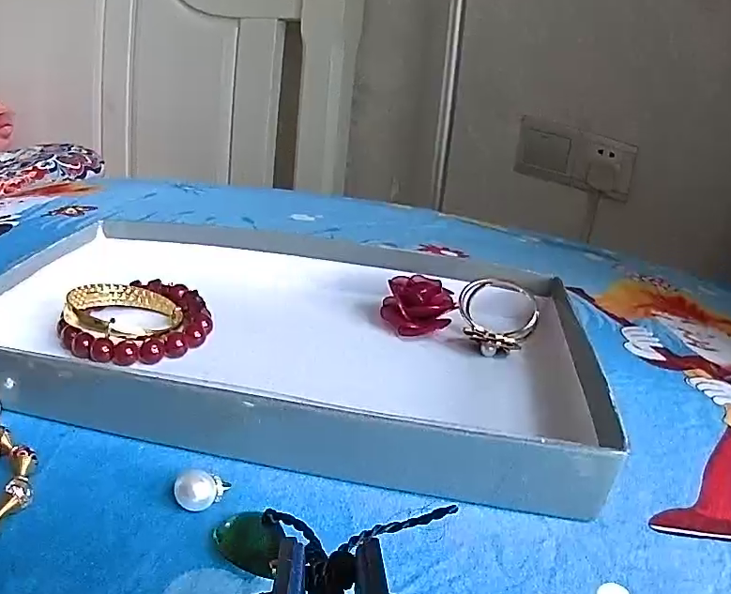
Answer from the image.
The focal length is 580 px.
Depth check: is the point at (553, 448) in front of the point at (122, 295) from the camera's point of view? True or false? true
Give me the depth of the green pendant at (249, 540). about 15.7 centimeters
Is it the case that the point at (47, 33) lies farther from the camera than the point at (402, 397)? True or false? true
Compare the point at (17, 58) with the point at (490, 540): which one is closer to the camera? the point at (490, 540)
